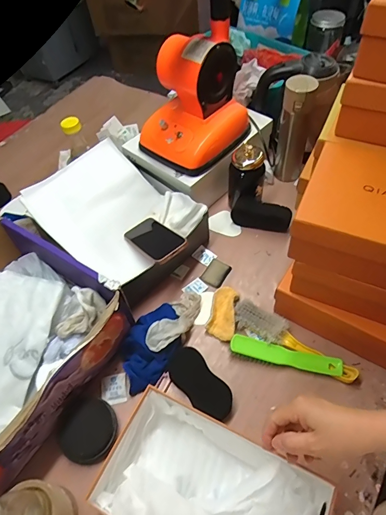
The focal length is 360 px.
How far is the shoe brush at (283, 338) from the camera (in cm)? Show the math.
Edge pixels: (234, 311), (359, 374)
Actual size across the line of sight: about 24.9 cm
Size in the image = sqrt((359 - 234)^2 + (374 - 311)^2) = 140 px
Depth = focal length * actual size / size in the image = 360 * 24.9 / 140 = 64.0 cm
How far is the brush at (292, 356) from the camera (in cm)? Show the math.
Edge pixels: (230, 342), (343, 370)
Actual size across the line of sight: about 20.1 cm
Size in the image = sqrt((343 - 230)^2 + (370 - 342)^2) = 116 px
Depth = focal length * actual size / size in the image = 360 * 20.1 / 116 = 62.4 cm
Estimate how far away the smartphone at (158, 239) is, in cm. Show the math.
Edge pixels: (137, 225), (174, 252)
Actual size across the line of sight: about 9.2 cm
Size in the image = sqrt((174 - 137)^2 + (252 - 225)^2) = 46 px
Depth = focal length * actual size / size in the image = 360 * 9.2 / 46 = 72.0 cm
